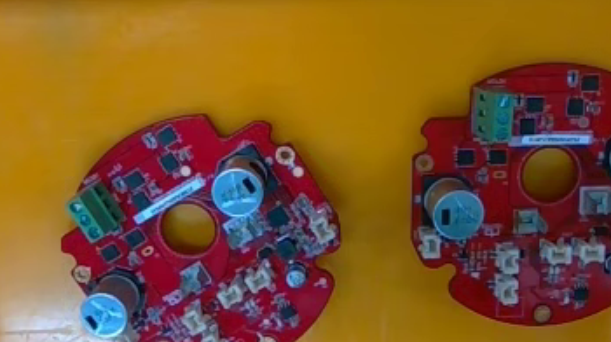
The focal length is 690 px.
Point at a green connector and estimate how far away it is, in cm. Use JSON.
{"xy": [95, 212], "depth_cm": 22.2}
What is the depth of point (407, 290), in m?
0.249
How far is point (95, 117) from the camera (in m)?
0.227
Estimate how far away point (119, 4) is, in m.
0.215
